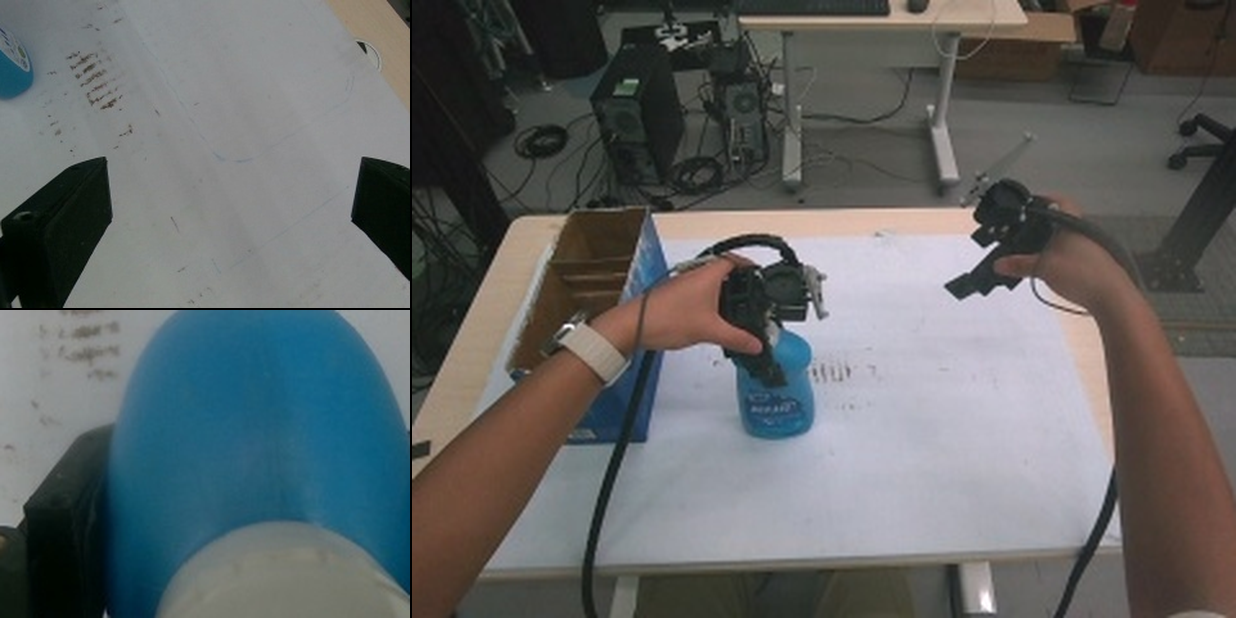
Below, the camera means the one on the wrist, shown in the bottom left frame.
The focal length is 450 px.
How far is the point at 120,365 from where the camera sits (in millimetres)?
221

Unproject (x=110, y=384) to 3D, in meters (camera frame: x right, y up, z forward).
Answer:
(-0.047, 0.040, 0.223)

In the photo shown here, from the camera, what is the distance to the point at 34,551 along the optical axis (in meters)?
0.072

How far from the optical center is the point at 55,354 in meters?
0.220

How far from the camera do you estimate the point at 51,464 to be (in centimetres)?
23.1

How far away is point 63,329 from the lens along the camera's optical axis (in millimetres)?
217

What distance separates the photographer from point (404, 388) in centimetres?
22.3

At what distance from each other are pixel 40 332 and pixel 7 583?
183 mm

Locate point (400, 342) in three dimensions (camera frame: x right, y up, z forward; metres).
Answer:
(0.096, 0.060, 0.218)

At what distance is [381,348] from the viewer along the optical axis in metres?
0.219

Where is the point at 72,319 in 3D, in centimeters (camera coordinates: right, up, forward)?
(-6.5, 7.1, 21.6)

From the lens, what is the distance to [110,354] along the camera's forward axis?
22.0 centimetres

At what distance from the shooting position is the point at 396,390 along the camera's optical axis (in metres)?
0.223
